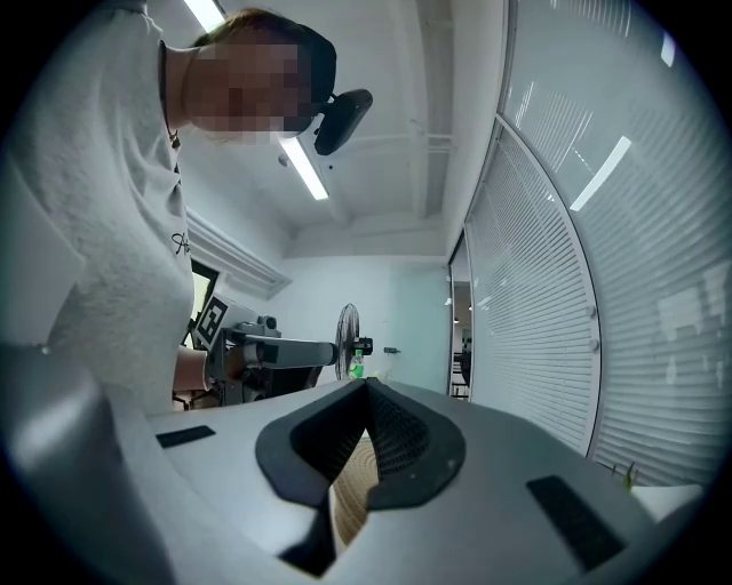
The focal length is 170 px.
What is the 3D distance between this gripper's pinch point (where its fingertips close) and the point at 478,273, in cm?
157.7

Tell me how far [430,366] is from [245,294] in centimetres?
316.4

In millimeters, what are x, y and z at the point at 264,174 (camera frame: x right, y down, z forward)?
(-1664, -1931, 2219)

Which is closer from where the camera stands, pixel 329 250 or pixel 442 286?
pixel 442 286

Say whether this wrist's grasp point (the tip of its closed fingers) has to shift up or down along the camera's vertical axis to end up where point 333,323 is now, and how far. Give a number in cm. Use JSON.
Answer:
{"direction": "down", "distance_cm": 41.4}

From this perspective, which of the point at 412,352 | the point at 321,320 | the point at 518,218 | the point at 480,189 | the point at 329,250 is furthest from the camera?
the point at 329,250

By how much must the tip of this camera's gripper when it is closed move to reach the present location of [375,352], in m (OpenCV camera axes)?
(0.113, 0.767, 2.235)

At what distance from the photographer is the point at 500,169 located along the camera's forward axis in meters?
0.81

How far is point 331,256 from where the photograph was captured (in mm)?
3089

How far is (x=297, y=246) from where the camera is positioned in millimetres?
3394

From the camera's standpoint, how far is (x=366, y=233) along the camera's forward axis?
10.166ft

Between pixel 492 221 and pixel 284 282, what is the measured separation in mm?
3286

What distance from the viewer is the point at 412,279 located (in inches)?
100.66

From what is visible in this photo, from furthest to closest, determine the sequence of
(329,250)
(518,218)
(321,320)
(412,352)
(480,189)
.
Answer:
1. (329,250)
2. (321,320)
3. (412,352)
4. (480,189)
5. (518,218)

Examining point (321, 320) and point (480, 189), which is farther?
point (321, 320)

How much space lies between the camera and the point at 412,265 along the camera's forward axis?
8.641 feet

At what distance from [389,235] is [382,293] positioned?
1.10 meters

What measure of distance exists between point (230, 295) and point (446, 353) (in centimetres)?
335.4

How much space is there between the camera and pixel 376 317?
8.190 feet

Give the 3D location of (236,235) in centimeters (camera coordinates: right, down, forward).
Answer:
(-208.4, -91.7, 227.7)

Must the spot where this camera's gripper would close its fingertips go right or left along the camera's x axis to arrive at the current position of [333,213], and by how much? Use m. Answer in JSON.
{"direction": "left", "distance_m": 0.604}

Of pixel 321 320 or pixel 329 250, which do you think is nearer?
pixel 321 320

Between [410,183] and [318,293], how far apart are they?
7.725ft

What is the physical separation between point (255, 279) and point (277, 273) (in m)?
0.48

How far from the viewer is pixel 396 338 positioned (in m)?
2.34

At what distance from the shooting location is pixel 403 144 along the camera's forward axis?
1.83m

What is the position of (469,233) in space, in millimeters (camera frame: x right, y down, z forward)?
(1029, -612, 1562)
